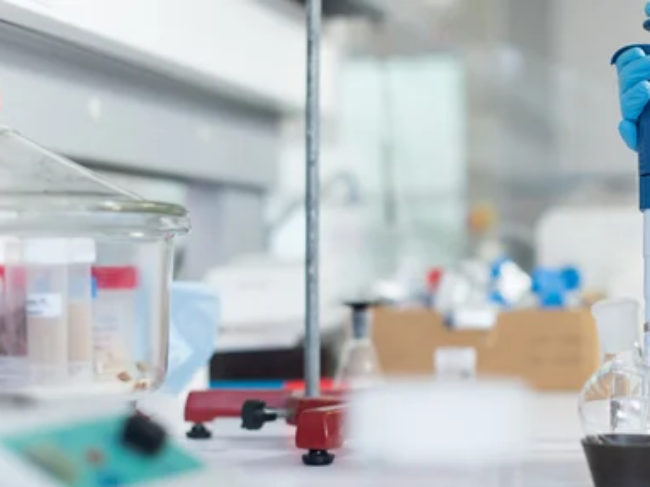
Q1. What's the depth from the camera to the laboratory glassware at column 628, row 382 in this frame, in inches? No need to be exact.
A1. ~52 inches

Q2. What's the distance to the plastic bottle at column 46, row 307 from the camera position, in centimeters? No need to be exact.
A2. ~124 centimeters

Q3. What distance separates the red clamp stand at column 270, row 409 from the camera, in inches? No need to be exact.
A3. ~56 inches

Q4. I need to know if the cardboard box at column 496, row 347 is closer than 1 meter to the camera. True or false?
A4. false

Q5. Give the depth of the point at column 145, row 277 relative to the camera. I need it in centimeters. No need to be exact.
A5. ~132 centimeters

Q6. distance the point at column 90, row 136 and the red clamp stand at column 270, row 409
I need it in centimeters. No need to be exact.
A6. ~43 centimeters

